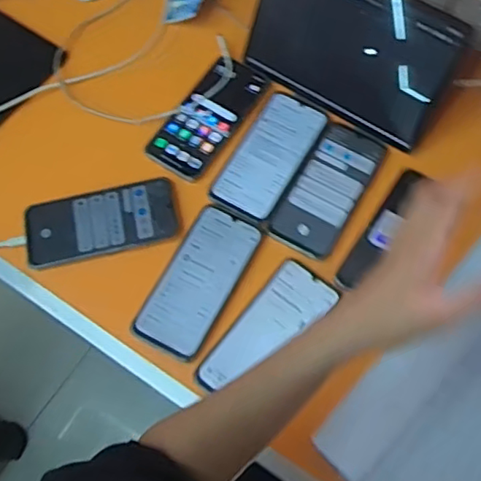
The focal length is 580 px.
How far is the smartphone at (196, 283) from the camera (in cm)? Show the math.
Opposite edges: (234, 217), (159, 347)
Real span parallel to the image plane: about 16.8 cm
Span in pixels = sqrt((234 - 159)^2 + (347 - 217)^2) = 150 px
Distance = focal length * real span / span in pixels = 580 * 16.8 / 150 = 65.0 cm
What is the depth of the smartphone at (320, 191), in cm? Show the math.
Opposite edges: (358, 132), (294, 246)
Real span parallel to the image plane: about 15.5 cm
Span in pixels = sqrt((358 - 294)^2 + (246 - 132)^2) = 131 px
Distance = focal length * real span / span in pixels = 580 * 15.5 / 131 = 68.6 cm
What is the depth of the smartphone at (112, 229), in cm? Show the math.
Opposite edges: (26, 240), (177, 206)
Real span parallel to the image plane: about 17.8 cm
Span in pixels = sqrt((177 - 26)^2 + (240 - 206)^2) = 155 px
Distance = focal length * real span / span in pixels = 580 * 17.8 / 155 = 66.6 cm
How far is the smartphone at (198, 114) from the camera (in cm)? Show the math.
Opposite edges: (246, 66), (167, 168)
Real span parallel to the image plane: about 16.0 cm
Span in pixels = sqrt((246 - 167)^2 + (168 - 66)^2) = 129 px
Distance = focal length * real span / span in pixels = 580 * 16.0 / 129 = 71.9 cm
